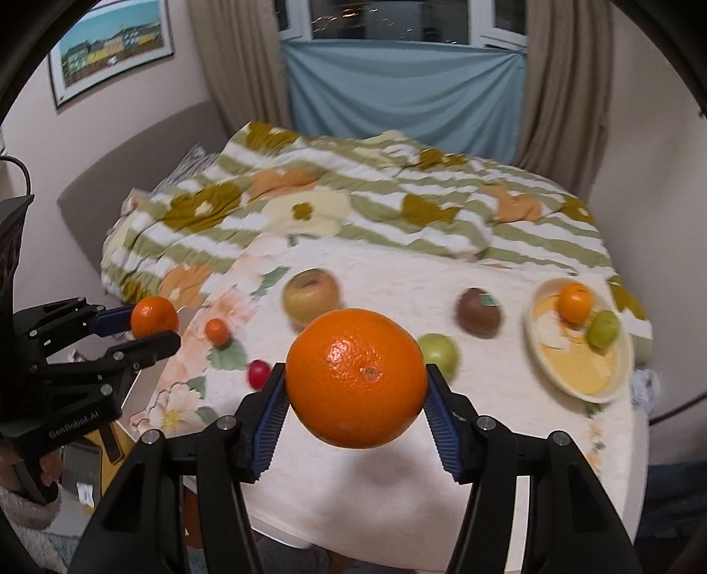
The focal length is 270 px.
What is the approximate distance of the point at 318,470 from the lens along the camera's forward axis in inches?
9.03

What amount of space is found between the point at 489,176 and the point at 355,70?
3.085ft

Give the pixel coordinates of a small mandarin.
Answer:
(575, 303)

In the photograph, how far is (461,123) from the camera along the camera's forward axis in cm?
115.3

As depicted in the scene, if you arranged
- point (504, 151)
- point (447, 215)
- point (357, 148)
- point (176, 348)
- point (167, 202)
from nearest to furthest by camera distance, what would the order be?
1. point (176, 348)
2. point (447, 215)
3. point (167, 202)
4. point (357, 148)
5. point (504, 151)

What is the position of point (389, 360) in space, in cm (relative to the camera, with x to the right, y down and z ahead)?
(1.2, 2.1, 9.4)

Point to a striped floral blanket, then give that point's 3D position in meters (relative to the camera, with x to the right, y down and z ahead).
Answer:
[354,208], at (0.000, -0.281, 0.779)

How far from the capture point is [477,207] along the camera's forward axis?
70.7 centimetres

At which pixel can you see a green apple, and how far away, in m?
(438, 351), 0.254 m

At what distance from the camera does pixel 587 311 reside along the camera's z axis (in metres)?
0.27

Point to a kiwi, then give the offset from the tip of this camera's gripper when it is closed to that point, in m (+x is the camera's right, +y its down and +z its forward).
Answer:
(480, 311), offset (0.145, -0.025, 0.163)

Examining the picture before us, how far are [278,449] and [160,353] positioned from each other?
0.554 ft

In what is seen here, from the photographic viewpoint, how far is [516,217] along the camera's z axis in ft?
2.48

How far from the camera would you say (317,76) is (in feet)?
3.70

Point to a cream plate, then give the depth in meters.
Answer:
[575, 371], 0.254 meters

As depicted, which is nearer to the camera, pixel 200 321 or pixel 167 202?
pixel 200 321

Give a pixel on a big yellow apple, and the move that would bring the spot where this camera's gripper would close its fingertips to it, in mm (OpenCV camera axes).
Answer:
[312, 296], offset (-47, -43, 164)

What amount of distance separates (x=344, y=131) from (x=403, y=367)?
1655mm

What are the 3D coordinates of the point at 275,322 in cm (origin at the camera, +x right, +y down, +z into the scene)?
(-10.3, 2.7, 34.6)

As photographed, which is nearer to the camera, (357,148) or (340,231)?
(340,231)

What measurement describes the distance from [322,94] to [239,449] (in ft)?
5.57

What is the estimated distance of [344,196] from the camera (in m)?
0.79

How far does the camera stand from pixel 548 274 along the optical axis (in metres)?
0.38
